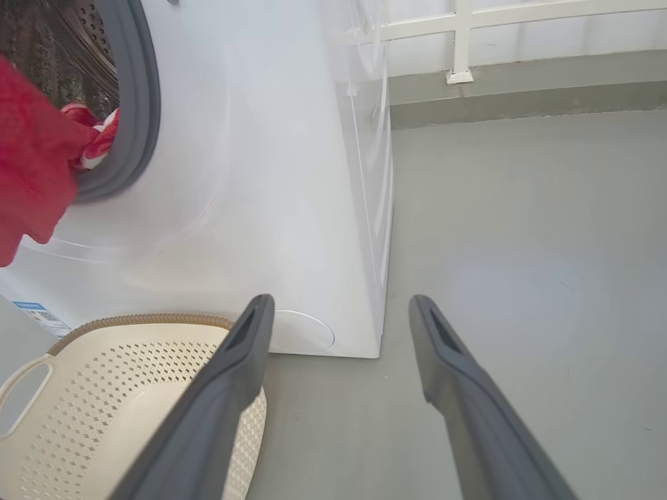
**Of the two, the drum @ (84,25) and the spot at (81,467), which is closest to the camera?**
Should be the spot at (81,467).

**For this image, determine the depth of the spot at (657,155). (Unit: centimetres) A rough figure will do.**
About 60 centimetres.

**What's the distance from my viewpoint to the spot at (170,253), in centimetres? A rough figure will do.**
The camera is 34 centimetres from the spot at (170,253).

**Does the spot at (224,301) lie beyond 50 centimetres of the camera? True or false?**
False.

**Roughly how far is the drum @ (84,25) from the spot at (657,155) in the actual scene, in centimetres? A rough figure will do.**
Just about 99 centimetres.

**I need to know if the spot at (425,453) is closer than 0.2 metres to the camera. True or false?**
False.

